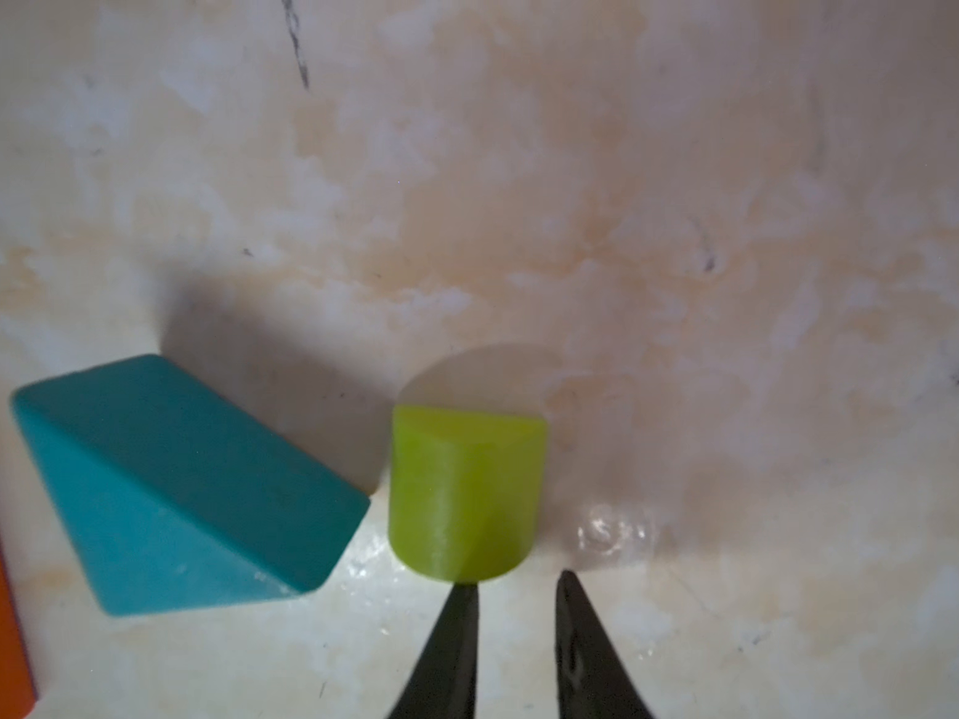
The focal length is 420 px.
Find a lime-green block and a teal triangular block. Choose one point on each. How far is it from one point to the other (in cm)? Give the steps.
Lime-green block: at (468, 460), depth ≈ 8.1 cm
Teal triangular block: at (205, 516), depth ≈ 7.5 cm
Gap in the image plane ≈ 4.8 cm
Depth gap = 8.1 − 7.5 = 0.6 cm
Total distance = √(gap in the image plane² + depth gap²) = √(4.8² + 0.6²) = 4.8 cm
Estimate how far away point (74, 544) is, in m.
0.07
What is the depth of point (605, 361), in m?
0.10
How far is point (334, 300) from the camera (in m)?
0.09
